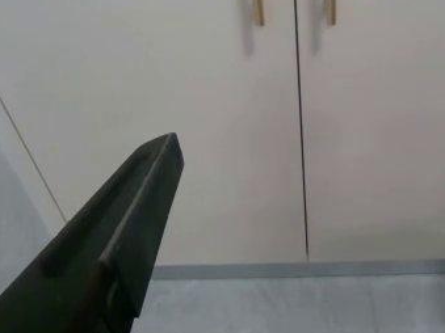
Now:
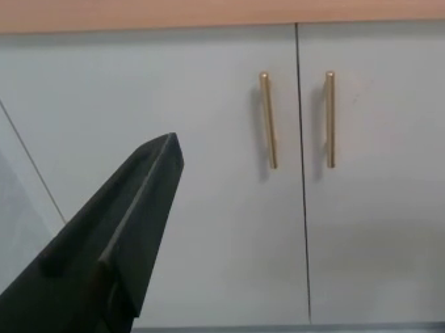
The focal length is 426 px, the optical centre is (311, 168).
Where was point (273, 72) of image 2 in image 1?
out of view
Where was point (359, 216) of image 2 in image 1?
[364, 108]
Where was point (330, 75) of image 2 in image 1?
out of view
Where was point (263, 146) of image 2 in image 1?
[247, 0]
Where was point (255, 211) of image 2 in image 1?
[240, 99]
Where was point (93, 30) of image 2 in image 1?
out of view
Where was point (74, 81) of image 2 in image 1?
out of view
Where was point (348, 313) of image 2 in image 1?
[351, 247]
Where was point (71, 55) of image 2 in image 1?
out of view
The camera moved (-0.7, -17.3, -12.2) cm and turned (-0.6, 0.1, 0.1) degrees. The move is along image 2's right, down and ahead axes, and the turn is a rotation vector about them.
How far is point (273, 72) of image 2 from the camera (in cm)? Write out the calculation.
Same point in image 1: out of view, so can't triangulate
Estimated depth ≈ 54.9 cm
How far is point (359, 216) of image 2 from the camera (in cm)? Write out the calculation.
Same point in image 1: (364, 108)
Lens distortion: small
Corrected for the turn = (364, 108) rotated by (0.6, -0.1, -0.1) degrees = (363, 103)
Shift in y = 103 - 216 = -113 px
Pixels from centre = 103 - 168 = -65 px
Depth = (focal length × move down - pixels from centre × move ahead) / shift = (426 × (-17.3) - (-65) × (-12.2)) / (-113) = (-7369.8 - 793) / (-113) = -8162.8 / (-113) = 72.2 cm
